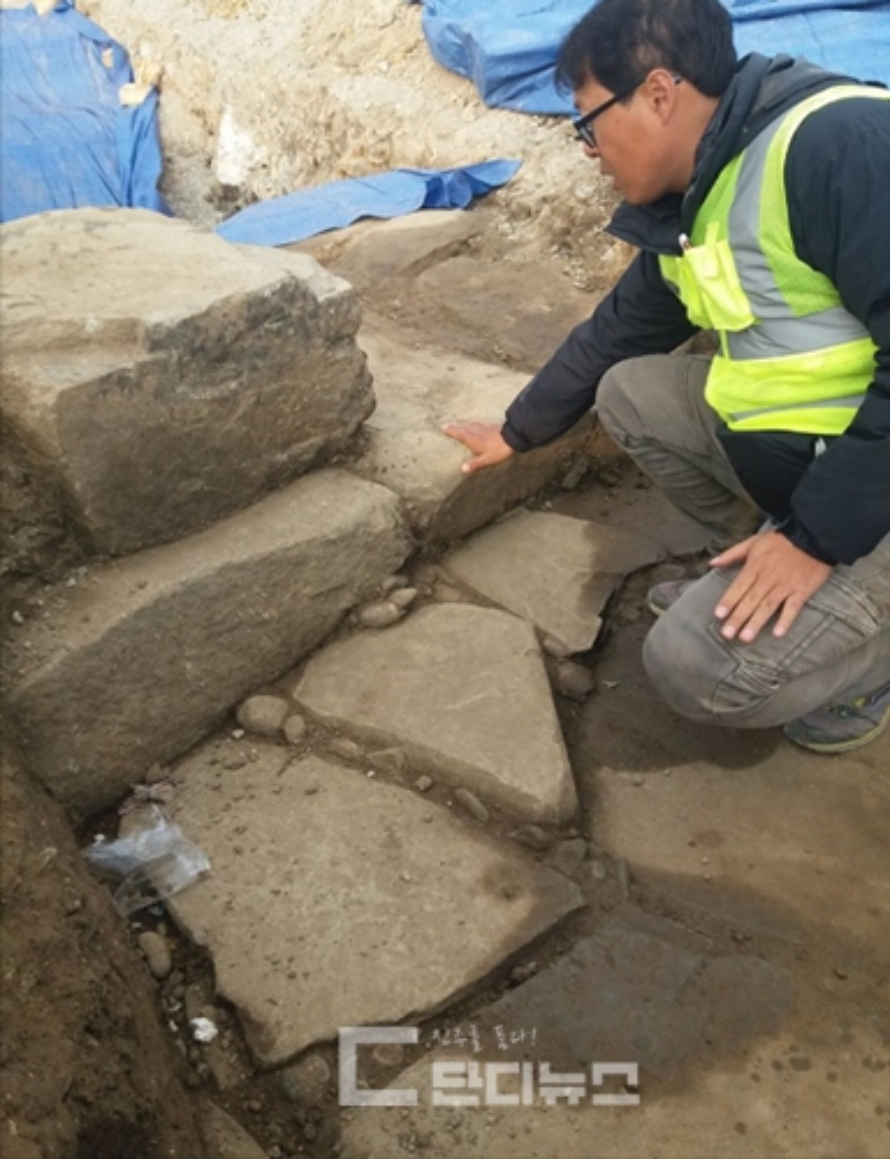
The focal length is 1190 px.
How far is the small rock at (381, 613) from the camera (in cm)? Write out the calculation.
Edges: (358, 622), (402, 610)
Real size ≈ 10.0 cm
Size in pixels = √((402 − 358)² + (622 − 610)²) = 46 px
Distance from the camera = focal length × real size / size in pixels = 1190 × 10.0 / 46 = 258.7 cm
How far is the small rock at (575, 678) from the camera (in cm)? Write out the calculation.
Edges: (553, 680), (594, 681)
Real size ≈ 8.9 cm
Size in pixels = √((594 − 553)² + (681 − 680)²) = 41 px
Distance from the camera = focal length × real size / size in pixels = 1190 × 8.9 / 41 = 258.3 cm
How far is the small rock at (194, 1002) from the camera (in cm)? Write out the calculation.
Edges: (195, 982), (195, 1018)
Real size ≈ 5.9 cm
Size in pixels = 1018 − 982 = 36 px
Distance from the camera = focal length × real size / size in pixels = 1190 × 5.9 / 36 = 195.0 cm
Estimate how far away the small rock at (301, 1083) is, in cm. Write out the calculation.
Edges: (309, 1053), (309, 1107)
Real size ≈ 8.2 cm
Size in pixels = 1107 − 1053 = 54 px
Distance from the camera = focal length × real size / size in pixels = 1190 × 8.2 / 54 = 180.7 cm
